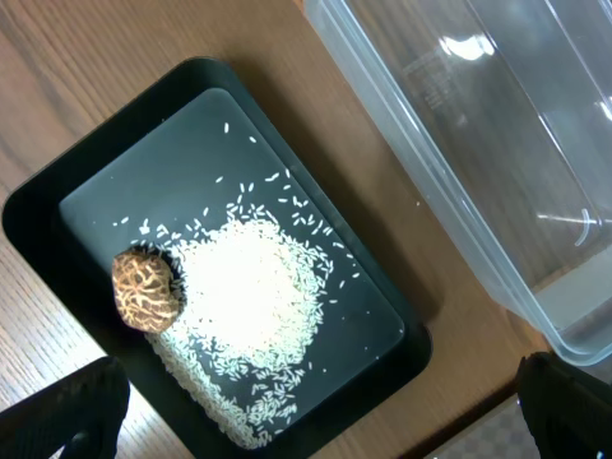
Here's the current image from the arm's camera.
which is deeper the spot at (42,394) or the spot at (472,427)
Tell me briefly. The spot at (472,427) is deeper.
Camera distance of the spot at (123,38)? Tell me briefly. About 0.314 m from the camera.
Tell me how far it is between the spot at (42,394) and the spot at (123,38). Tell me briefly. The distance is about 0.308 m.
In this picture, how far from the camera is the spot at (203,200)? Tell me briefly. About 0.321 m.
Please tell me the depth of the spot at (140,68) as seen from the camera. Tell me briefly. It's 0.316 m away.
Can you estimate how far the spot at (365,390) is from the spot at (203,200)? Tell me briefly. It comes to 0.196 m.
What's the depth to the spot at (365,390)? Tell me briefly. About 0.326 m from the camera.
